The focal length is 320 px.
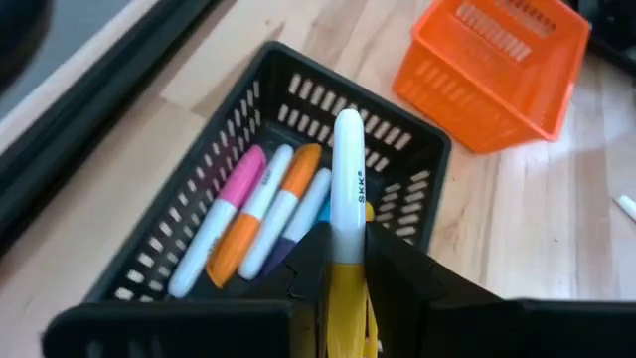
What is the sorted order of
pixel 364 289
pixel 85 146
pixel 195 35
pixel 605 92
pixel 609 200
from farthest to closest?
pixel 605 92 > pixel 609 200 > pixel 195 35 > pixel 85 146 > pixel 364 289

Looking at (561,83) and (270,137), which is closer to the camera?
(270,137)

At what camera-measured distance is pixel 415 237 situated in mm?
153

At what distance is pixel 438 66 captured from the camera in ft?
0.661

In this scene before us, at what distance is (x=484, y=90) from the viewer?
0.195 m

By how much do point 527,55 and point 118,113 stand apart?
32.9 centimetres

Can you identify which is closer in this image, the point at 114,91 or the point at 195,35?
the point at 114,91

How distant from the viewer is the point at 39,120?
0.154 meters

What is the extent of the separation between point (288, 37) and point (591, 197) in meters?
0.283

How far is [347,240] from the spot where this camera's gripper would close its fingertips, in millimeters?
11

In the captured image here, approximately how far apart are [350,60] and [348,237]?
0.611 feet

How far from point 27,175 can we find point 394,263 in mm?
166

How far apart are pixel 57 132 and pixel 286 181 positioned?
0.115 m

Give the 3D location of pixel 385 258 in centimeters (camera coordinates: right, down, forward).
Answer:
(1.6, 1.9, 8.1)

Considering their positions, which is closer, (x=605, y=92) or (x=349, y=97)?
(x=349, y=97)

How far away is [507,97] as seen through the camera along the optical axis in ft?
0.916

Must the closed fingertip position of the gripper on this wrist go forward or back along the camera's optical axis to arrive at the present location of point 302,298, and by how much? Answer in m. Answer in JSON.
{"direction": "back", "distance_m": 0.051}

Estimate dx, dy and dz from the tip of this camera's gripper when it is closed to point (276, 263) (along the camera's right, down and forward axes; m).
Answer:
(-0.033, 0.023, 0.057)

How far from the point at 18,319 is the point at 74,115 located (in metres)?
0.095

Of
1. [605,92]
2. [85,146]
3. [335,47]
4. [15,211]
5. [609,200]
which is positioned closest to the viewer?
[15,211]

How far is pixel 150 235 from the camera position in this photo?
122 mm

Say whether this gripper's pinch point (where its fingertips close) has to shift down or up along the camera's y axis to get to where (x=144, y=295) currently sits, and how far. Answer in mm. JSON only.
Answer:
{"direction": "down", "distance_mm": 28}

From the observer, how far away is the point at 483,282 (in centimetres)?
21.0

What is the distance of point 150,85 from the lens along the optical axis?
0.194 meters

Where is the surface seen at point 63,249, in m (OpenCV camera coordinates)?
(-0.121, 0.032, 0.151)

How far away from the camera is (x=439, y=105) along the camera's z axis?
228 millimetres

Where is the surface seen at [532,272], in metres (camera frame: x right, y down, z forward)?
(0.149, 0.064, 0.224)
